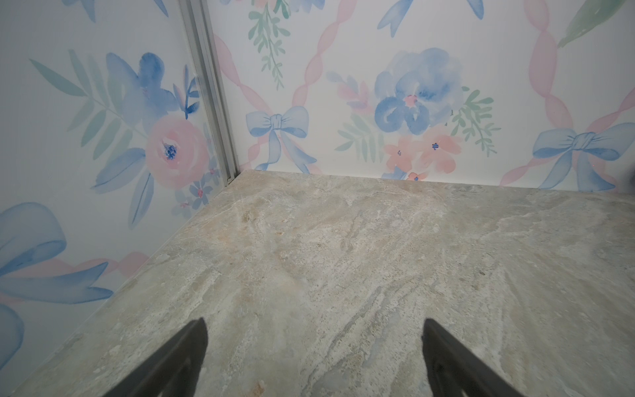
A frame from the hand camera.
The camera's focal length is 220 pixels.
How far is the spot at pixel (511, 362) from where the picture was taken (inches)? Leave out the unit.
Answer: 7.4
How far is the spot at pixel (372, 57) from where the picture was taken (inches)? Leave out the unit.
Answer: 15.6
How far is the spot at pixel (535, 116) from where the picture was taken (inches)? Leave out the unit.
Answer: 15.4
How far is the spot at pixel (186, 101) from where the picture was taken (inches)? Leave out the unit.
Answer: 16.4
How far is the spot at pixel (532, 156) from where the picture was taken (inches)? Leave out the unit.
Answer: 16.6
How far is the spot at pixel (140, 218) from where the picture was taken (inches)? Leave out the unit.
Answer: 13.4
